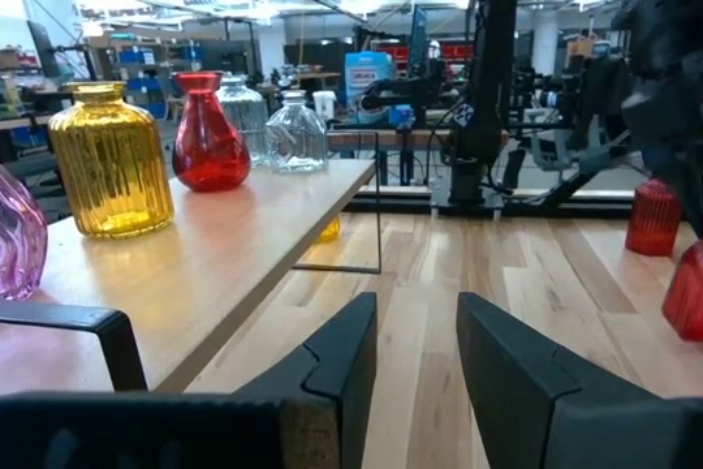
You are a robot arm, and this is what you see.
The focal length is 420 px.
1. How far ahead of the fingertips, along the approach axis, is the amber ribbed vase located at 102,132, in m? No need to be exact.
0.16
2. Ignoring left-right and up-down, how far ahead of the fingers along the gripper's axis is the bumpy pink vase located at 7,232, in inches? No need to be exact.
3
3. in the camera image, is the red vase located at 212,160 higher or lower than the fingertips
higher
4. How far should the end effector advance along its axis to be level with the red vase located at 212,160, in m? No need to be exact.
0.27
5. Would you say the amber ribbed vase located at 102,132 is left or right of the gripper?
left
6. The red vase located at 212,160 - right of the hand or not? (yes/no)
no
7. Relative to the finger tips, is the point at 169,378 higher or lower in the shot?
lower
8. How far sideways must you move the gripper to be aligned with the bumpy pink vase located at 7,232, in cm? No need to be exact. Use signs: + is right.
-18
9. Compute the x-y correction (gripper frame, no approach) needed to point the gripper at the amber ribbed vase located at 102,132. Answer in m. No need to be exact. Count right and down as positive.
(-0.18, -0.03)
